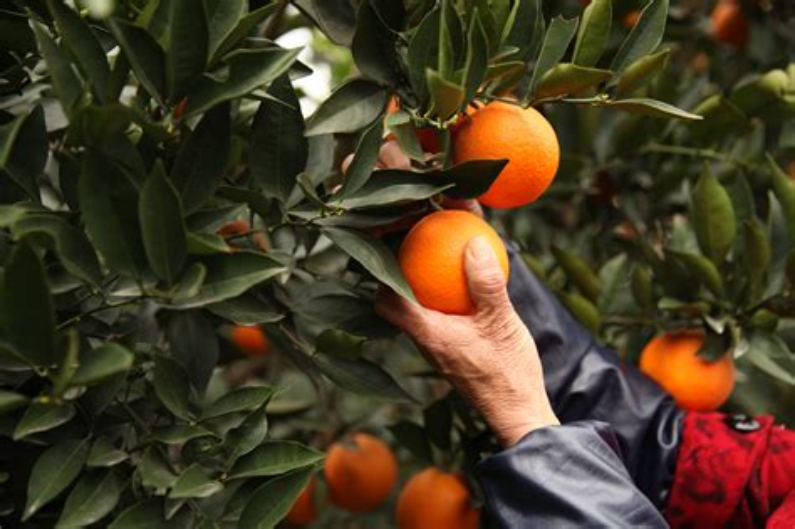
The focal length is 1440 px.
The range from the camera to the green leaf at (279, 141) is 0.989 m.
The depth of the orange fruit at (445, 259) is 1.002 m.
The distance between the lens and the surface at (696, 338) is 1.270 m.
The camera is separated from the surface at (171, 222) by 0.863 m.
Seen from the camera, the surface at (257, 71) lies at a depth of 0.889 m.
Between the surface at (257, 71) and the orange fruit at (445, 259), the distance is 0.201 m.
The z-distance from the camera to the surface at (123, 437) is 0.966 m.
